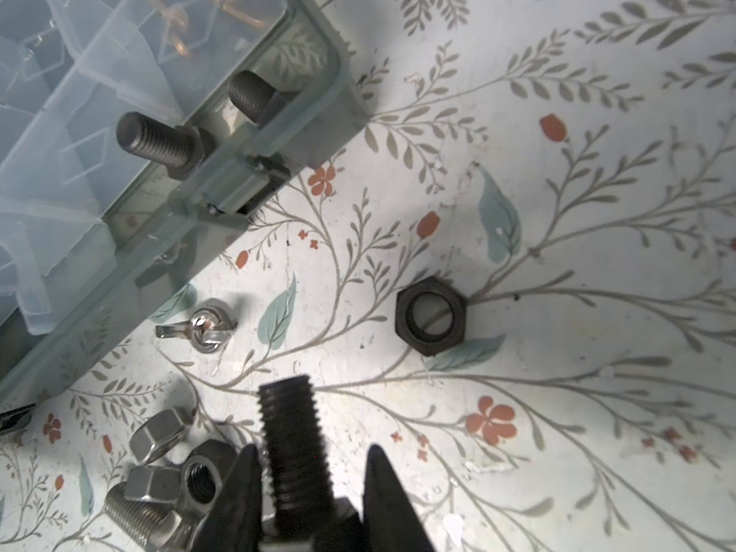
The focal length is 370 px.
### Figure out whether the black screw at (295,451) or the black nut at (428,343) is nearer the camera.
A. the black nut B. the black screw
B

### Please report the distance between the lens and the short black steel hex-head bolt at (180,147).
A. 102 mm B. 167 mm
B

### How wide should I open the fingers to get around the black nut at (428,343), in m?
0.023 m

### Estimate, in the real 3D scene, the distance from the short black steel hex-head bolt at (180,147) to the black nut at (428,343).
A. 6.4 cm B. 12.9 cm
B

